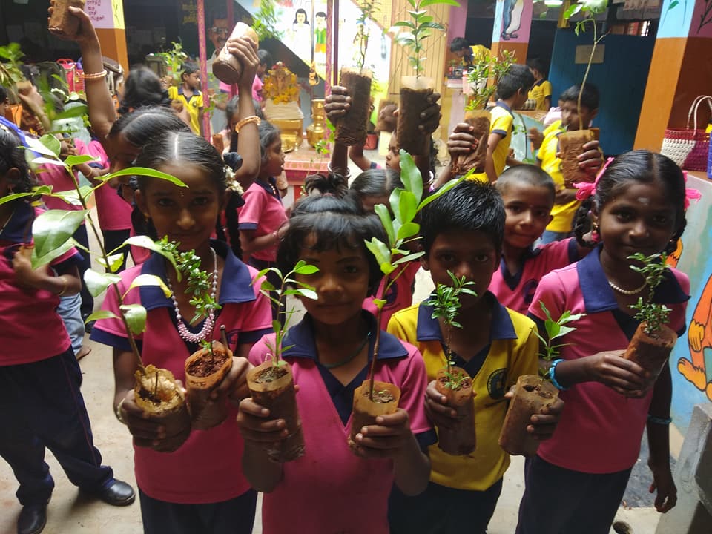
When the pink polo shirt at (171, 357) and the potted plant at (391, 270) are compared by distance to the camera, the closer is the potted plant.
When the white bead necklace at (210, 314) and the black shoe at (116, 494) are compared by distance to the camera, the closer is the white bead necklace.
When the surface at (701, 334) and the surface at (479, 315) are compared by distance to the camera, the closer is the surface at (479, 315).
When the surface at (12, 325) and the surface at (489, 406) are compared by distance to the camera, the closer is the surface at (489, 406).
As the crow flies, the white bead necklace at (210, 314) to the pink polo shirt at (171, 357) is 12 centimeters.
